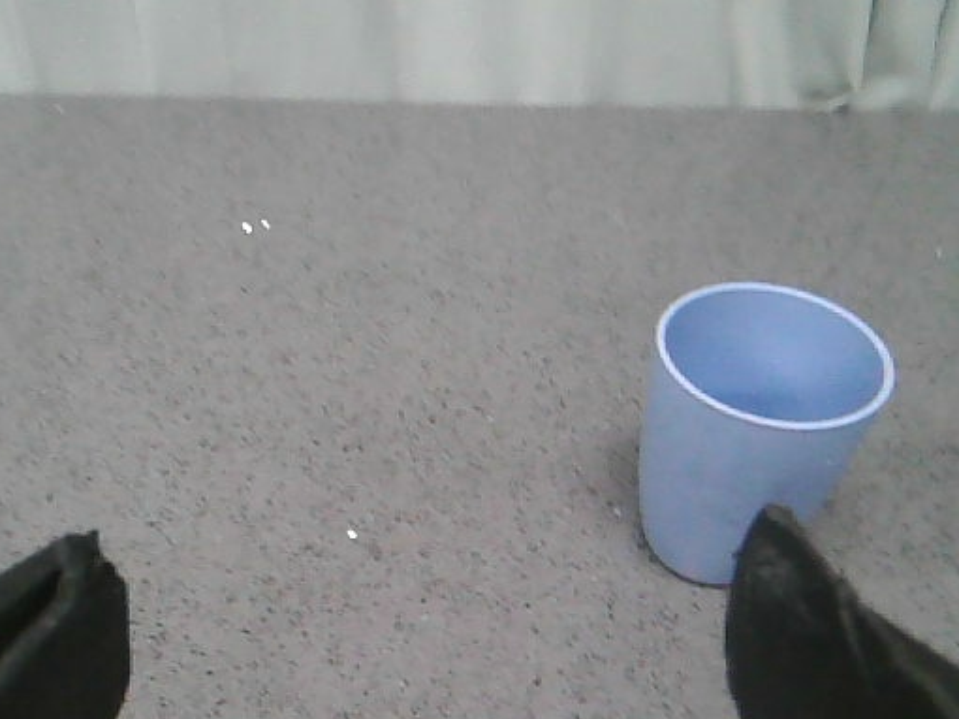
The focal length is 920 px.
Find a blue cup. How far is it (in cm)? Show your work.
Position in the image: (771, 381)
Edges: (656, 552), (812, 296)
Apparent span = √((812 - 656)² + (552 - 296)²) = 300 px
Physical span ≈ 11.5 cm
Distance from the camera = focal length · physical span / apparent span = 920 · 11.5 / 300 = 35.3 cm
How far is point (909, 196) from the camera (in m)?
0.600
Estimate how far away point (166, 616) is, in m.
0.359
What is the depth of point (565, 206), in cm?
58.5
